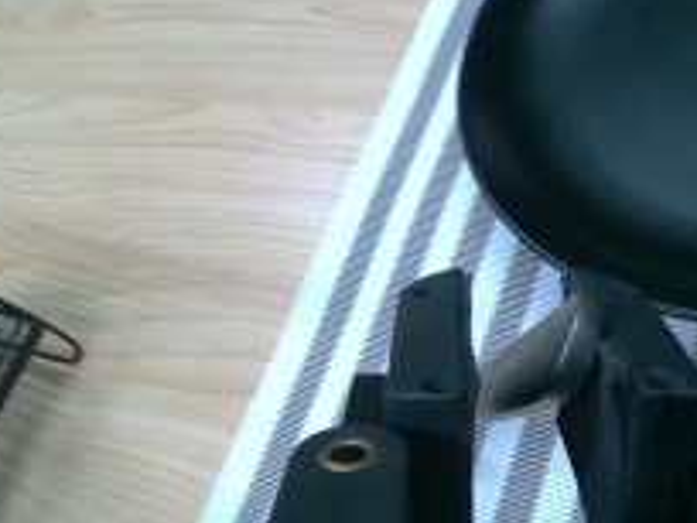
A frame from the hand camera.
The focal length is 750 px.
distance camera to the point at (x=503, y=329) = 25 cm
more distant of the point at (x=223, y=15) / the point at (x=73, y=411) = the point at (x=223, y=15)
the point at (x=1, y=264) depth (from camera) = 40 cm
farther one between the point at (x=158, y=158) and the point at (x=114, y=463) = the point at (x=158, y=158)
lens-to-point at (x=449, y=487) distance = 8 cm
